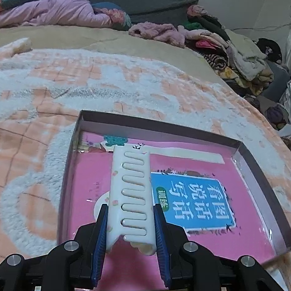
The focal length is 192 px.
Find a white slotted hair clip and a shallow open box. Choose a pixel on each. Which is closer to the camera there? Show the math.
White slotted hair clip: at (130, 191), depth ≈ 11.7 cm
Shallow open box: at (263, 184), depth ≈ 26.9 cm
Depths: 11.7 < 26.9
Answer: white slotted hair clip
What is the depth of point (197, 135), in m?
0.313
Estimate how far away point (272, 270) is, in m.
0.190
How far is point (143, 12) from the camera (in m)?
1.400
